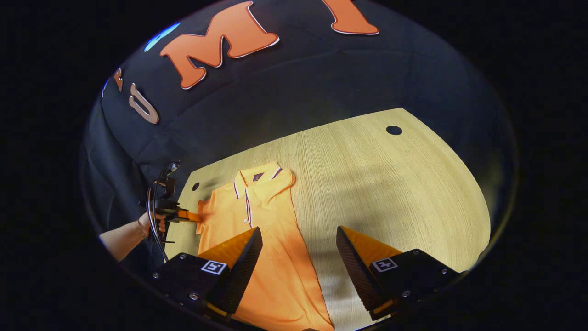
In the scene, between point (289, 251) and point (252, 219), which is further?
point (252, 219)

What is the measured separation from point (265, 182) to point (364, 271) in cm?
36.0

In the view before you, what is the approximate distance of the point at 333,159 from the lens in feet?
1.287

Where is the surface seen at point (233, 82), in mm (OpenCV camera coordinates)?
(-187, -300, 347)

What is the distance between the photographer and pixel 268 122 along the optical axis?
1.633 ft

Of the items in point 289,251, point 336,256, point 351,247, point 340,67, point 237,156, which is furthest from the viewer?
point 237,156

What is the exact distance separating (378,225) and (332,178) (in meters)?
0.168

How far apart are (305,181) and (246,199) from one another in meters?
0.171

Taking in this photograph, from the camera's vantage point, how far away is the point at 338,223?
0.861 feet

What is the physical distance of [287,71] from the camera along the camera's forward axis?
1.096 ft

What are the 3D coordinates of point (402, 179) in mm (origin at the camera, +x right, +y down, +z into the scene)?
(242, 24, 266)

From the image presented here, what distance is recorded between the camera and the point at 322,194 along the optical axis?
0.326 m

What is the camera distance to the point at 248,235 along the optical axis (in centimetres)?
12.4

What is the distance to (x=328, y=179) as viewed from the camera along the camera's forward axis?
1.151ft

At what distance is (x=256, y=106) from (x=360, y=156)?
0.366 meters

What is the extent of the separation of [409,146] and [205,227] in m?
0.671

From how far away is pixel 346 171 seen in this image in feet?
1.138

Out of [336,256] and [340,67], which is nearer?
[336,256]

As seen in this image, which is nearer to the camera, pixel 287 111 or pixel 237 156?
pixel 287 111

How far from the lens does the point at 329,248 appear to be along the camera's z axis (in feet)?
0.761

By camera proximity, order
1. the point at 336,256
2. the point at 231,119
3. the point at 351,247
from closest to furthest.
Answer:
the point at 351,247 < the point at 336,256 < the point at 231,119

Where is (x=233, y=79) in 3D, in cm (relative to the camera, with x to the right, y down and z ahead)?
(-18.5, -30.8, 33.7)

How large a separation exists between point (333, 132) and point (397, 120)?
0.819 feet
